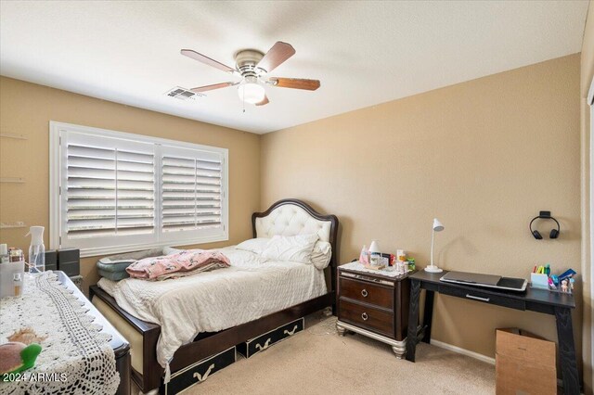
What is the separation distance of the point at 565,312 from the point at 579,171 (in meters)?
1.01

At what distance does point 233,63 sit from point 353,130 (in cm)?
165

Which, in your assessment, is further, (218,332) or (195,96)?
(195,96)

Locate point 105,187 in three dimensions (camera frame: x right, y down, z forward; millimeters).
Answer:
(-1941, -99, 2943)

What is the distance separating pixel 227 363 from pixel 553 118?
3.15 metres

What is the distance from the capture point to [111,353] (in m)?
0.89

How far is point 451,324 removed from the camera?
8.64 feet

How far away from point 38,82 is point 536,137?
13.7ft

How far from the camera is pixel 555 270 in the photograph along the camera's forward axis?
2158 millimetres

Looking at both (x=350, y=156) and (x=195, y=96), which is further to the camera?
(x=350, y=156)

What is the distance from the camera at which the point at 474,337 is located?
2506 mm

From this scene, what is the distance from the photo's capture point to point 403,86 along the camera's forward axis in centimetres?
269

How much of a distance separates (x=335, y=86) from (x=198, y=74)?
121cm

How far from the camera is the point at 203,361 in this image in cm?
218

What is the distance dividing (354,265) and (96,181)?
8.94 feet

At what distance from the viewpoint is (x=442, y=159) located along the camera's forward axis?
8.90 ft

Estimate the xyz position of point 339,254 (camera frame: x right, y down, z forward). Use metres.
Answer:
(0.51, 0.69, 3.52)

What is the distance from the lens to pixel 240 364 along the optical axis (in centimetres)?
240

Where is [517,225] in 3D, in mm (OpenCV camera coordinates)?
(1756, 225, 2314)

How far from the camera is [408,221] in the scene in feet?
9.59

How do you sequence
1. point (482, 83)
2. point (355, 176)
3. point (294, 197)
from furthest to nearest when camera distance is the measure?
point (294, 197) → point (355, 176) → point (482, 83)

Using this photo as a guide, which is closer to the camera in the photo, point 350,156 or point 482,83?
point 482,83

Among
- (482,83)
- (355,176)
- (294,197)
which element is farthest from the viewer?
(294,197)
